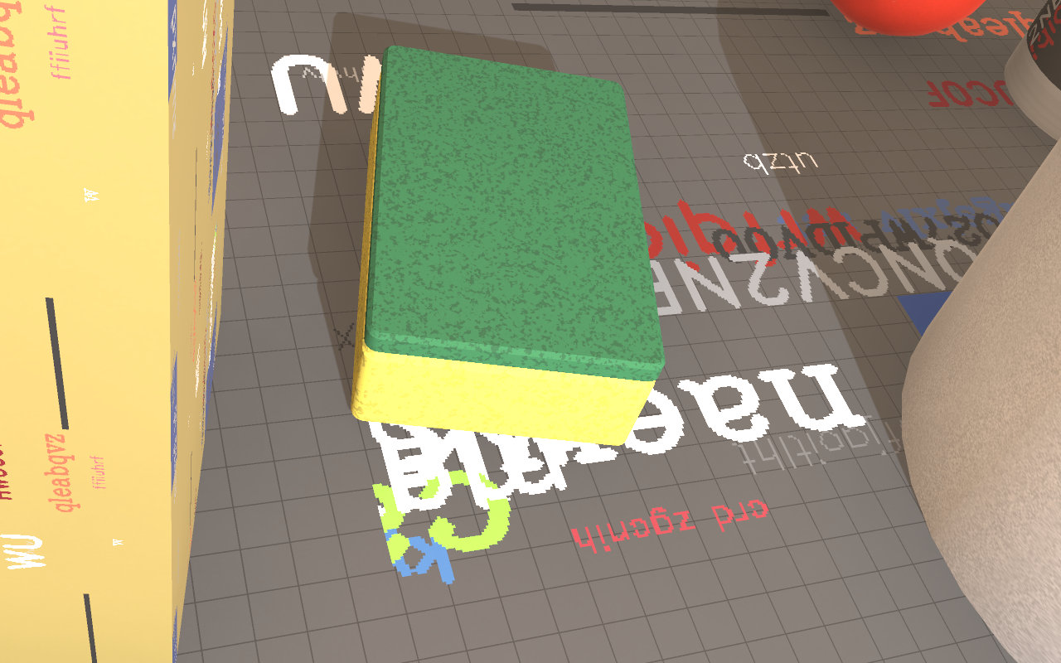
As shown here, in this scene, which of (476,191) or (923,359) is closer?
(476,191)

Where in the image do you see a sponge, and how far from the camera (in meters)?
(503, 254), 0.251 meters

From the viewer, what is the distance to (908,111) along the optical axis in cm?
38.3

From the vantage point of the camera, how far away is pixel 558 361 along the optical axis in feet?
0.779

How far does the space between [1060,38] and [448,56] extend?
218 millimetres

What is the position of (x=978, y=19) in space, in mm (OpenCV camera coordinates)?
(170, -119, 436)

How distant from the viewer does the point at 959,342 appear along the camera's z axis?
268mm

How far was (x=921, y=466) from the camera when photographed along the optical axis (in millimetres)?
274

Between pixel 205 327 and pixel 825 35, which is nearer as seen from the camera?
pixel 205 327

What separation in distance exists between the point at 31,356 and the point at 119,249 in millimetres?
22

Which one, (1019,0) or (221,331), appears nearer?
(221,331)

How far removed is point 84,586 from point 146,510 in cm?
2.5

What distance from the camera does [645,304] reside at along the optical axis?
0.252 meters

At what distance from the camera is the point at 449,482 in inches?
9.74

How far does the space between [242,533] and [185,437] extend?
5.9cm

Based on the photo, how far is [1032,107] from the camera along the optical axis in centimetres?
39.6

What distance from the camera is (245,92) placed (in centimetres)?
31.3

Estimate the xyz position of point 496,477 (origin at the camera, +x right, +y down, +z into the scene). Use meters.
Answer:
(-0.008, 0.032, 0.251)
